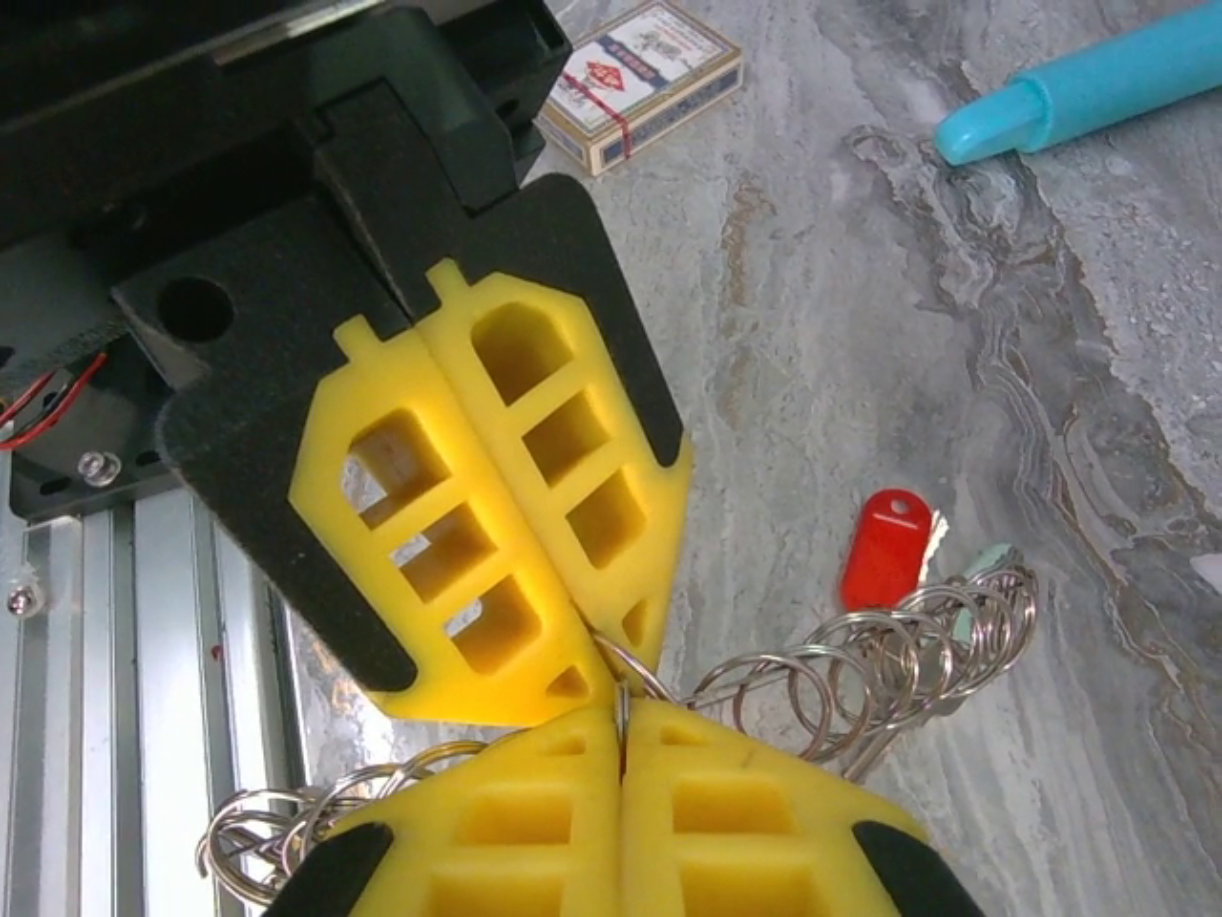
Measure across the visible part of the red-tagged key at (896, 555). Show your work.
Real size: about 2.2 cm
Edges: (852, 544), (921, 561)
Apparent size = sqrt((921 - 852)^2 + (561 - 544)^2) = 71 px
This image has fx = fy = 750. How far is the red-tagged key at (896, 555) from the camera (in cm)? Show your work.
Depth = focal length * real size / apparent size = 750 * 2.2 / 71 = 23.2 cm
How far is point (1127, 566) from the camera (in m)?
0.236
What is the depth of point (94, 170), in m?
0.061
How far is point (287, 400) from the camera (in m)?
0.069
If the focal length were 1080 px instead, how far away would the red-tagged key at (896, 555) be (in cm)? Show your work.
Depth = focal length * real size / apparent size = 1080 * 2.2 / 71 = 33.5 cm
